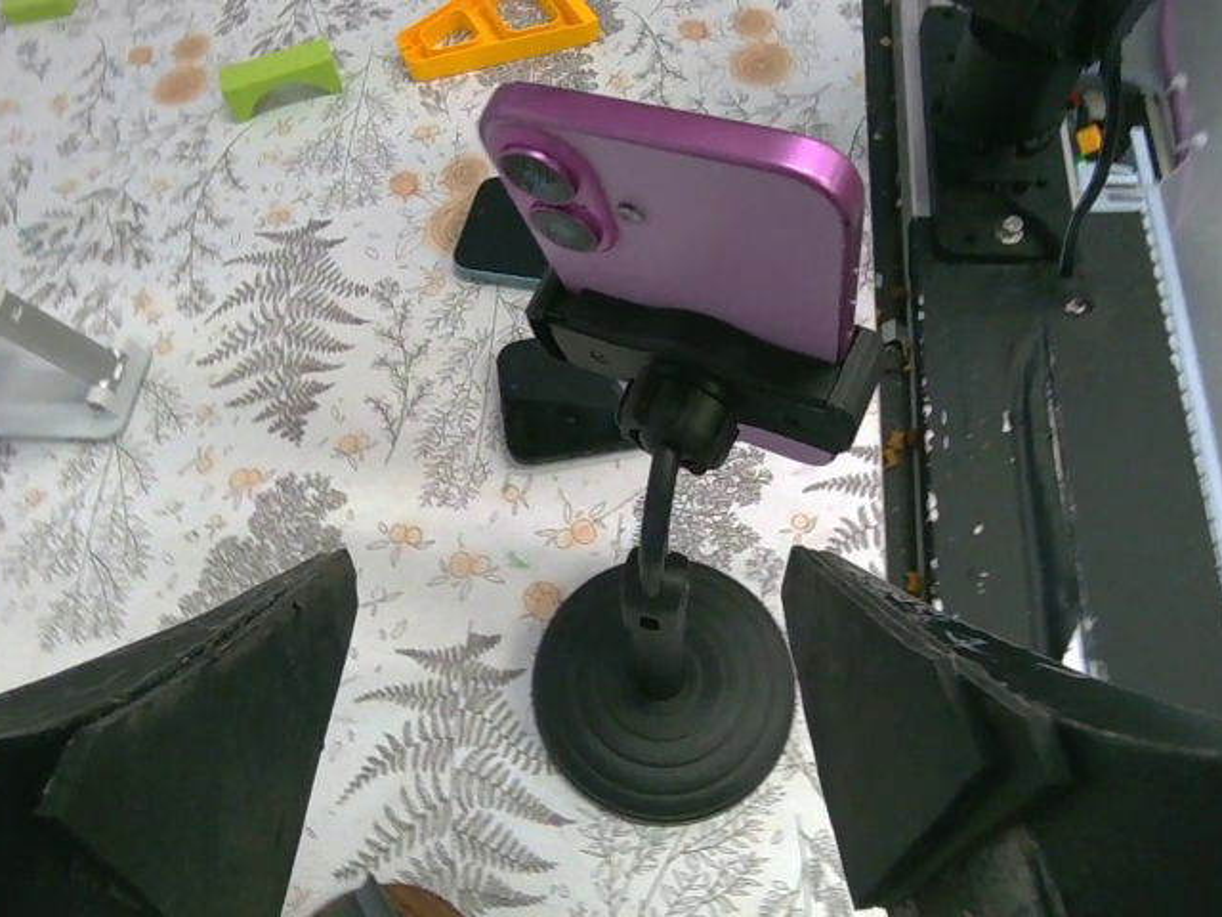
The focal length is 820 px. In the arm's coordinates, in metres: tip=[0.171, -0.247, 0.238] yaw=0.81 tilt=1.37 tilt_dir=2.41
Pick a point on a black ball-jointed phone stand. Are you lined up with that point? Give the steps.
Black ball-jointed phone stand: at (665, 698)
Spot straight below the gripper: (636, 759)
Error right in the picture: about 0.013 m
Error up in the picture: about 0.023 m
Picture right, in the arm's axes = (cos(yaw), sin(yaw)) = (cos(0.81), sin(0.81)) = (0.689, 0.724)
Picture up, in the arm's axes = (-sin(yaw), cos(yaw)) = (-0.724, 0.689)
Move = error right * picture right + error up * picture up = 0.013 * (0.689, 0.724) + 0.023 * (-0.724, 0.689) = (-0.008, 0.025) m
New position = tip + move = (0.171, -0.247) + (-0.008, 0.025) = (0.163, -0.222) m
Length of the move = sqrt((-0.008)^2 + 0.025^2) = 0.026 m
Lined up (within 0.02 m)? 0.026 >= 0.02, so no
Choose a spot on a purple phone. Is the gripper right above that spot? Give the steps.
Purple phone: at (694, 211)
Spot straight below the gripper: (636, 759)
Error right in the picture: about 0.027 m
Error up in the picture: about 0.055 m
Picture right, in the arm's axes = (cos(yaw), sin(yaw)) = (cos(0.81), sin(0.81)) = (0.689, 0.724)
Picture up, in the arm's axes = (-sin(yaw), cos(yaw)) = (-0.724, 0.689)
Move = error right * picture right + error up * picture up = 0.027 * (0.689, 0.724) + 0.055 * (-0.724, 0.689) = (-0.021, 0.057) m
New position = tip + move = (0.171, -0.247) + (-0.021, 0.057) = (0.150, -0.190) m
Length of the move = sqrt((-0.021)^2 + 0.057^2) = 0.061 m
Lined up (within 0.02 m)? 0.061 >= 0.02, so no
